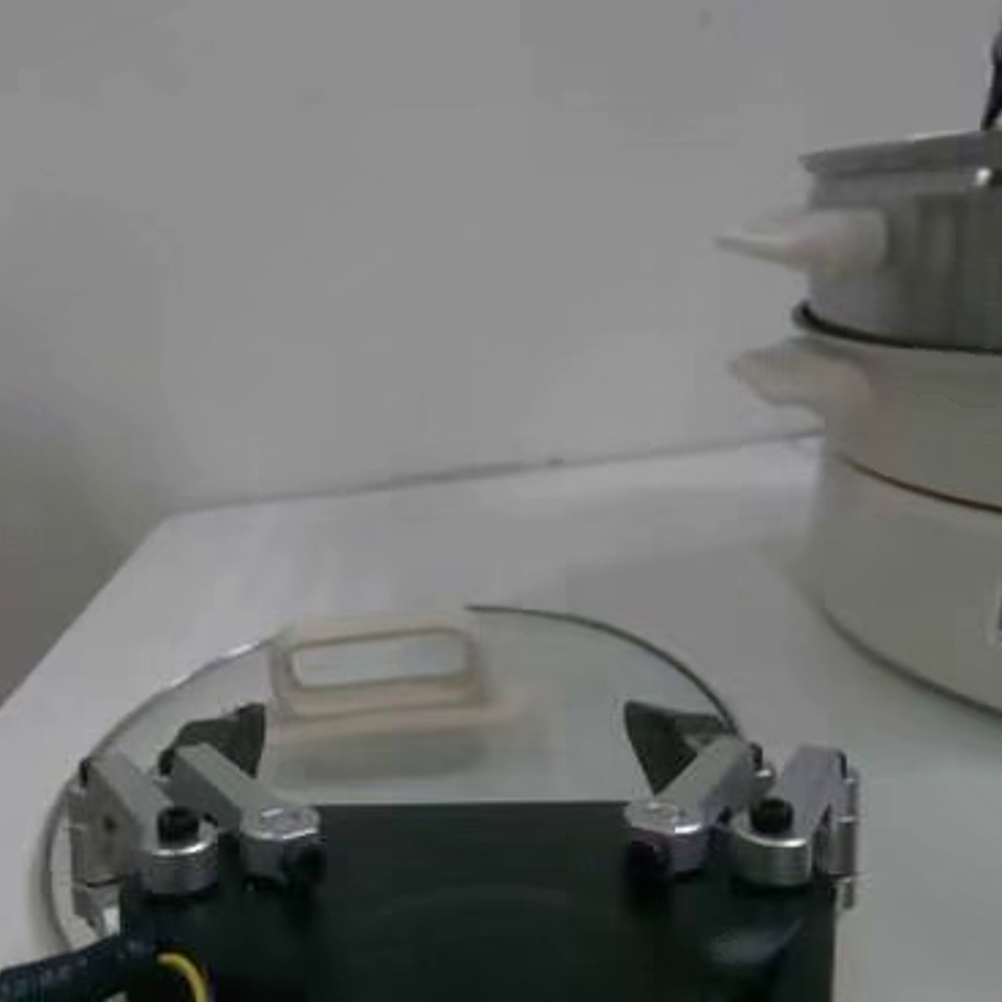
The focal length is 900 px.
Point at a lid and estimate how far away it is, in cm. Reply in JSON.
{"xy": [450, 709], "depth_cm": 36.7}
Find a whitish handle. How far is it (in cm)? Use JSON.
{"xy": [823, 240], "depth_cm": 35.1}
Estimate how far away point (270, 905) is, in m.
0.147
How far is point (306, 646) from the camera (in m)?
0.369
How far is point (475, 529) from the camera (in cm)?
65.5
